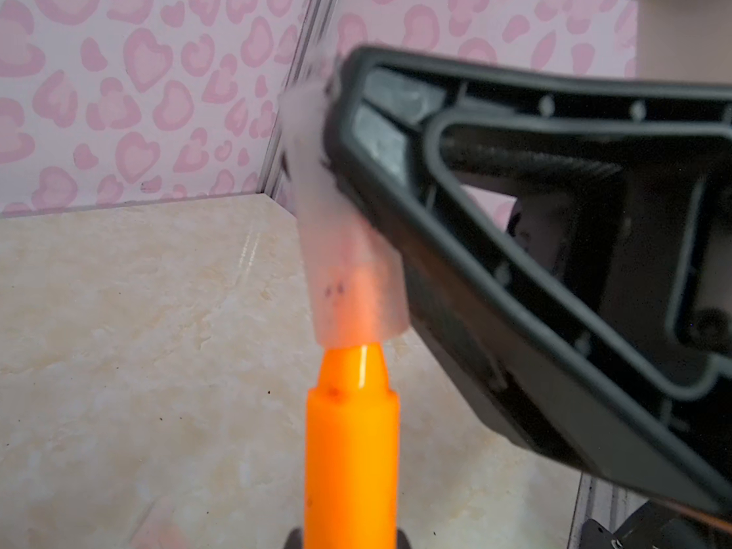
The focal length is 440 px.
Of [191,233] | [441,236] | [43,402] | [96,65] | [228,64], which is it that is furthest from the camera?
[228,64]

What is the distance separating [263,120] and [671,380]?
86.2cm

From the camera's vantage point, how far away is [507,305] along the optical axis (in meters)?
0.065

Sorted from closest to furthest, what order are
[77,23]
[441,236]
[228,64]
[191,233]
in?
[441,236] → [77,23] → [191,233] → [228,64]

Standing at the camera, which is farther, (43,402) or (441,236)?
(43,402)

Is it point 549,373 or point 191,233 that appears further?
point 191,233

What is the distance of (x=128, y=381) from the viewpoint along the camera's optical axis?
0.407m

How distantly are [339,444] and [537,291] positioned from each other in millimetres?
37

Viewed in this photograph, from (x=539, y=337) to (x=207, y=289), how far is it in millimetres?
557

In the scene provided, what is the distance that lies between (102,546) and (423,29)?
755 millimetres

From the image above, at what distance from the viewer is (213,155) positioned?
789 millimetres

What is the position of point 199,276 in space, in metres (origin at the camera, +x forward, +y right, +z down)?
(0.584, -0.225, 0.004)

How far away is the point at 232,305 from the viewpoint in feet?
1.855

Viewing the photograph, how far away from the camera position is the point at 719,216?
80 mm

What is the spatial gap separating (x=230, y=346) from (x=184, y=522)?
0.205m

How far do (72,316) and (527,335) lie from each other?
49.7cm

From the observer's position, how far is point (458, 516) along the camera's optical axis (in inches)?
17.59

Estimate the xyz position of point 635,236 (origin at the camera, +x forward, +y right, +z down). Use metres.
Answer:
(0.085, 0.050, -0.006)

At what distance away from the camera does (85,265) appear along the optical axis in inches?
20.04

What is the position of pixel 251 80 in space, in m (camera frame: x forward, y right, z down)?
(0.772, -0.200, -0.310)

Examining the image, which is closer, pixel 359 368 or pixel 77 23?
pixel 359 368

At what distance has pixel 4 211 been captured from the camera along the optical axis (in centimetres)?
54.9

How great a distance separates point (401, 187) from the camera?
2.44 inches
